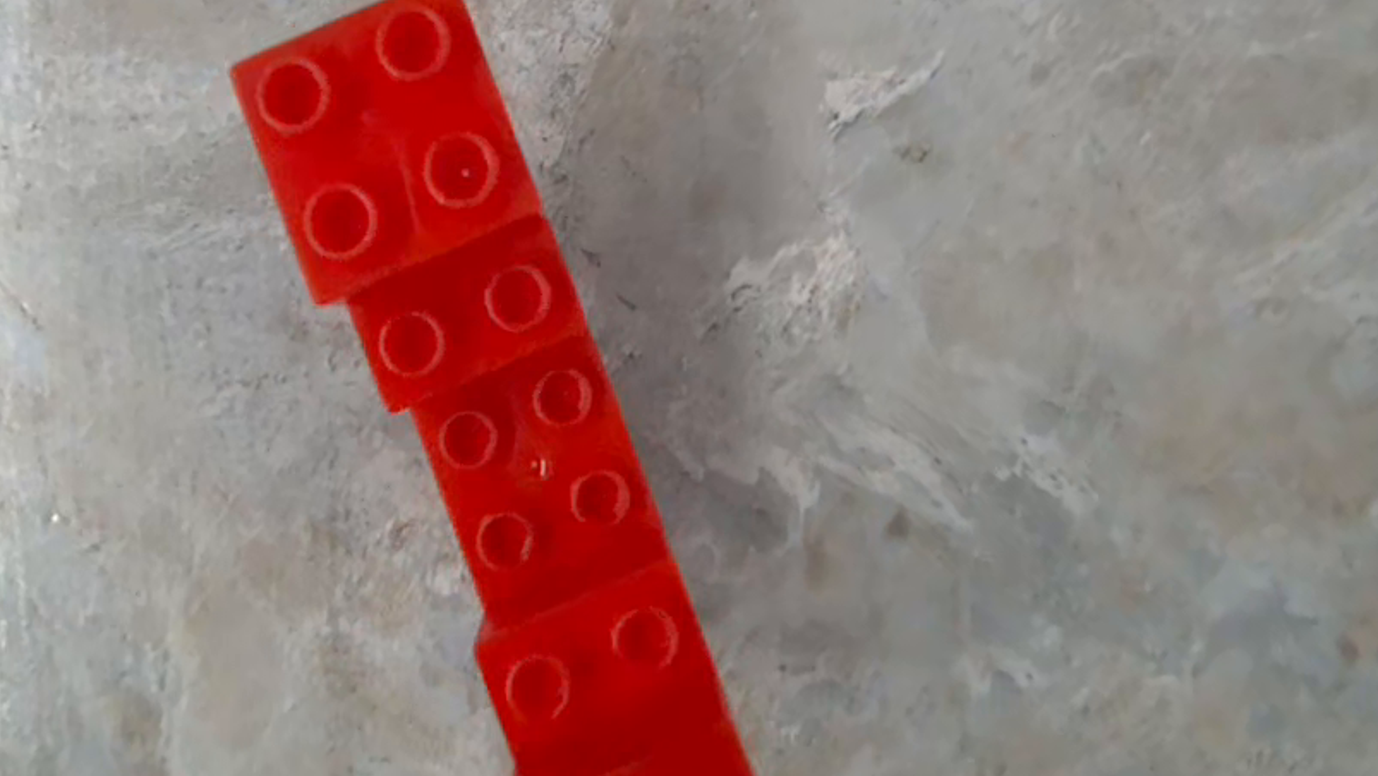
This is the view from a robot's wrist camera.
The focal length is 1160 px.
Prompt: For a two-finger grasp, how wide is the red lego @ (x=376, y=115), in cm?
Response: 3

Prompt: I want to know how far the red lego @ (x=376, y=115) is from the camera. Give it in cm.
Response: 15

